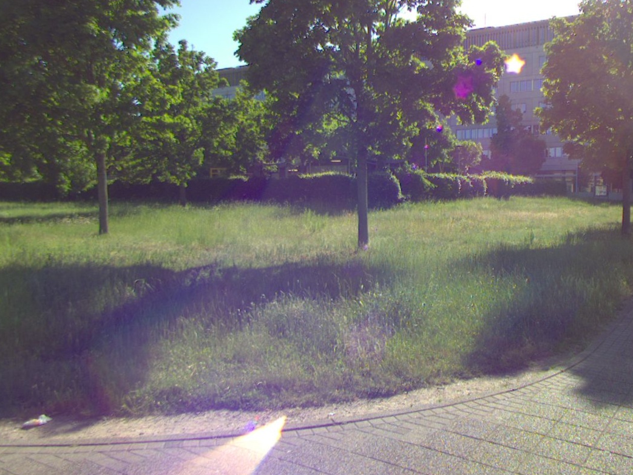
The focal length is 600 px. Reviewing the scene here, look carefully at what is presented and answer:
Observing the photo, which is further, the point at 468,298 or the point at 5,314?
the point at 468,298

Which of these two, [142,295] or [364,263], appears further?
[364,263]

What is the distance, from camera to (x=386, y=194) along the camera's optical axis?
121 feet

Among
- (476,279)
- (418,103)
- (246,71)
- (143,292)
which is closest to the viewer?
(143,292)

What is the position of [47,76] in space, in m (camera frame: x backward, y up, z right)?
(-17.82, 4.40, -7.54)

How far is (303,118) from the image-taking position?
1530cm

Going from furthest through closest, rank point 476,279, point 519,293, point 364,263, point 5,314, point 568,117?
point 568,117 > point 364,263 > point 476,279 > point 519,293 > point 5,314

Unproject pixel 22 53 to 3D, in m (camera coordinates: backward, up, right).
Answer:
(-17.35, 4.89, -8.00)

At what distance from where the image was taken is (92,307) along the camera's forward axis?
654 centimetres

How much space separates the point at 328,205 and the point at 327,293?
2860 cm

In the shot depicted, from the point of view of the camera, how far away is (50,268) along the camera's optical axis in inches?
351

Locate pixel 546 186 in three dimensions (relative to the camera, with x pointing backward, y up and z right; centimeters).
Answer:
(-6047, 505, 2404)

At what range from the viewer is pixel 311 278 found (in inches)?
339

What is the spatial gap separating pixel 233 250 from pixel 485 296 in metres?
8.00

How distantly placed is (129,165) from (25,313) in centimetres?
3233

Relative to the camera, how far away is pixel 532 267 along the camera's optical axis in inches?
349

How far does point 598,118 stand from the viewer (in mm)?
17723

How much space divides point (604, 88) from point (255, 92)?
31.1 ft

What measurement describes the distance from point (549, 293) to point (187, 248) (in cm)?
954

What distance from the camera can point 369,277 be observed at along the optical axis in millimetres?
8445

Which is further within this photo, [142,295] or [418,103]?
[418,103]

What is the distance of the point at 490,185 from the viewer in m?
50.4

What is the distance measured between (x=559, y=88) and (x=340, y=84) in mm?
7973
